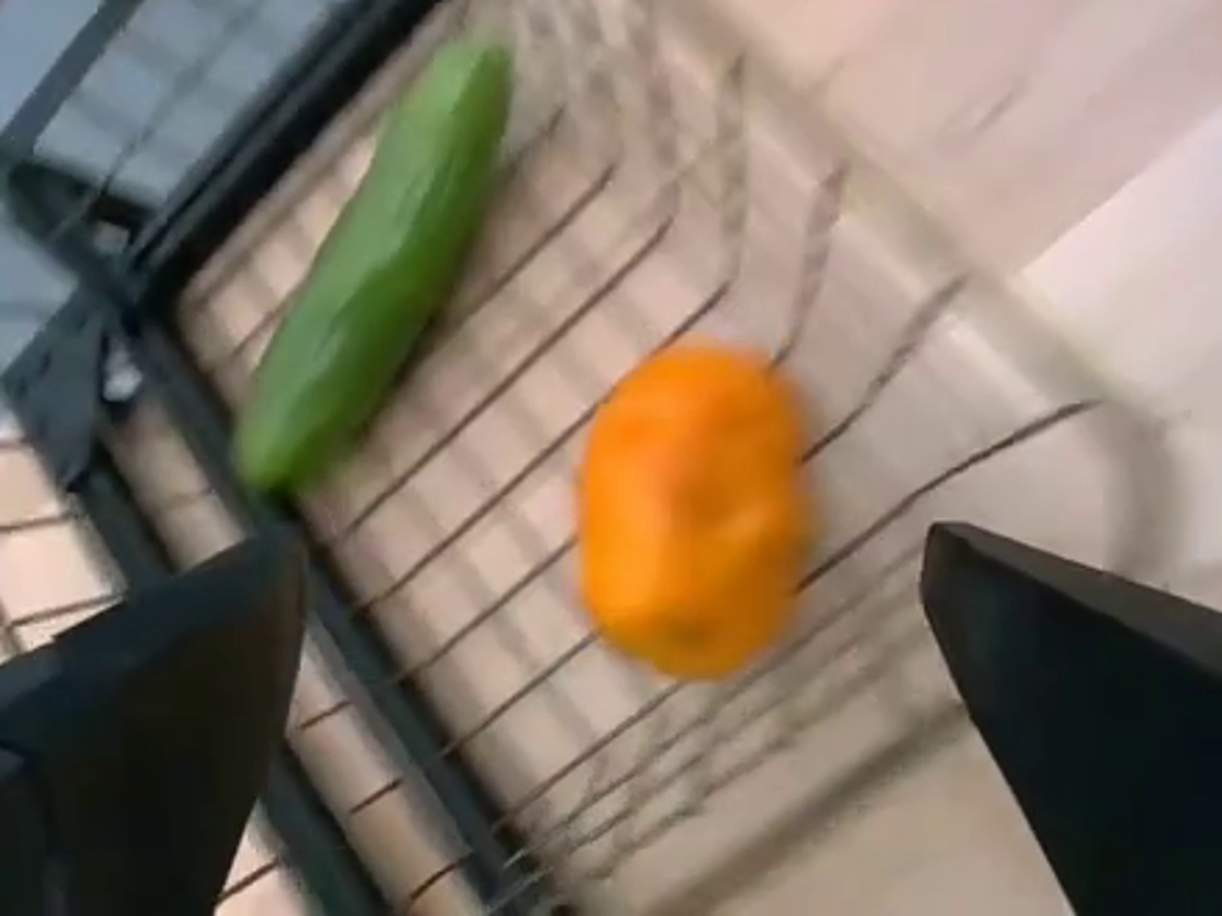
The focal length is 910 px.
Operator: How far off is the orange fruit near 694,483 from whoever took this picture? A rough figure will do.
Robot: 0.23 meters.
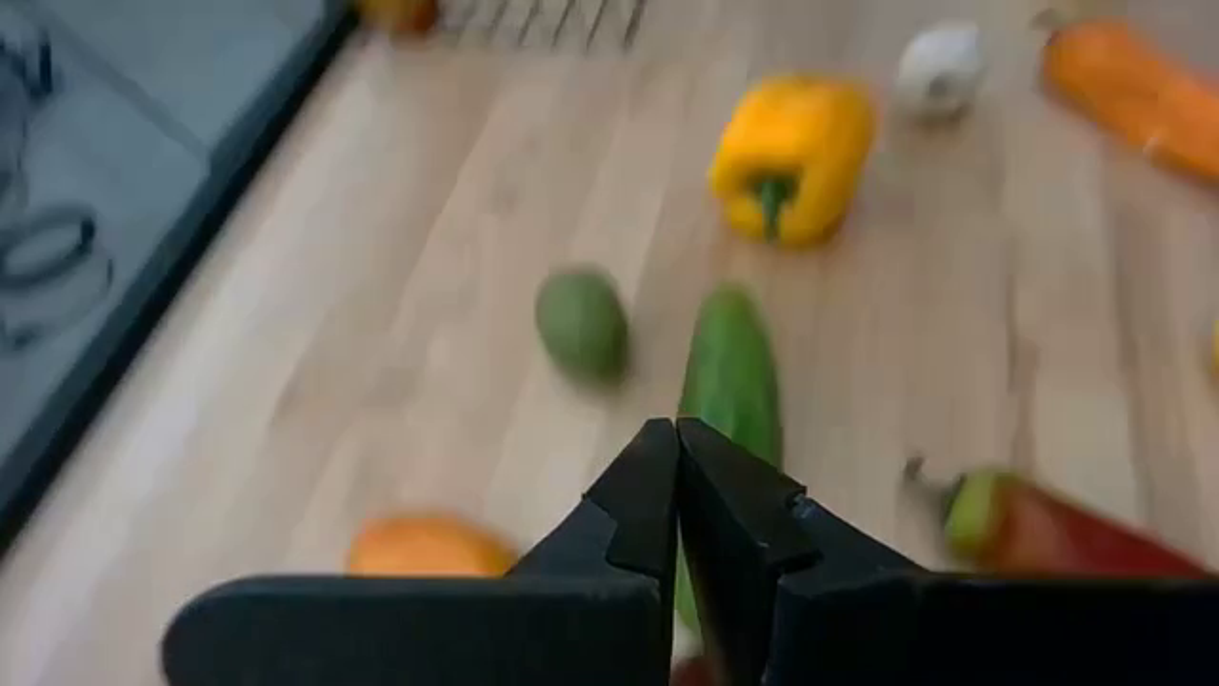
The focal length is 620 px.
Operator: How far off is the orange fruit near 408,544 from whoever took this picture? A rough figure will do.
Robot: 0.24 meters.
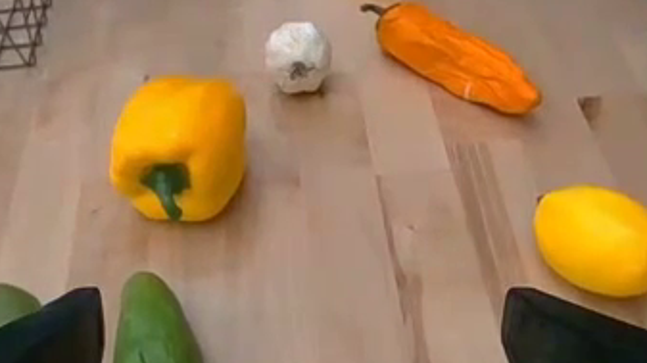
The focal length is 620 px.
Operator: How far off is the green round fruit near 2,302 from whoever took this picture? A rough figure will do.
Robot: 0.31 meters.
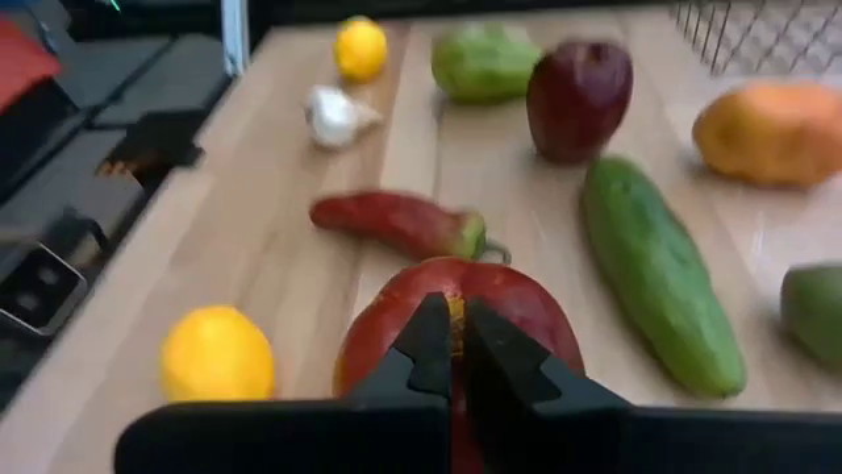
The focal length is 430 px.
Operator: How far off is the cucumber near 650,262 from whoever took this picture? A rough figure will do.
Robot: 0.22 meters.
